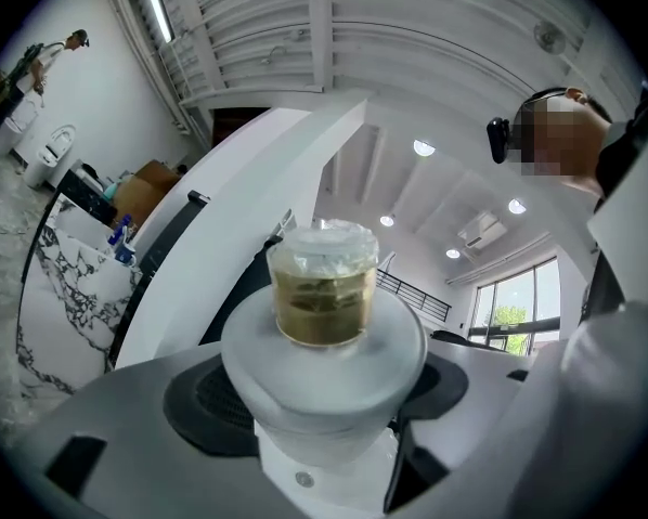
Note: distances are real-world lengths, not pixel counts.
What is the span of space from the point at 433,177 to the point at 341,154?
3.29 m

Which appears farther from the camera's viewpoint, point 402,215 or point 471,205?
point 402,215

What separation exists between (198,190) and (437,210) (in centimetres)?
653.0

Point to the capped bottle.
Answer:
(325, 290)

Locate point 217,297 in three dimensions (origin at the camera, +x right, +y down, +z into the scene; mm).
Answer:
(-451, 163, 614)

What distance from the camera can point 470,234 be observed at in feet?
12.98

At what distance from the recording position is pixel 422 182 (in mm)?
4664

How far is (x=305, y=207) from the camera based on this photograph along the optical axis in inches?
113.36

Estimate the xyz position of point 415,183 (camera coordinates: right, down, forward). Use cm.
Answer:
(311.7, -256.5, 483.5)

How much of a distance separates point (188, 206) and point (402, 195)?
625.7 cm

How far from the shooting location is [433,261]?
6.06m

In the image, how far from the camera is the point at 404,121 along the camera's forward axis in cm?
98.8

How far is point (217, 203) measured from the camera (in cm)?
57.8

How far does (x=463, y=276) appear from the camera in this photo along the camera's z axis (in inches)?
203.58

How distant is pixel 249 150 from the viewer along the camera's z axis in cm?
131.6

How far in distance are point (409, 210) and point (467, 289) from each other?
384.7 centimetres

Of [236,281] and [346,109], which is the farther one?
[346,109]

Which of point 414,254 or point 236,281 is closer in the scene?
point 236,281
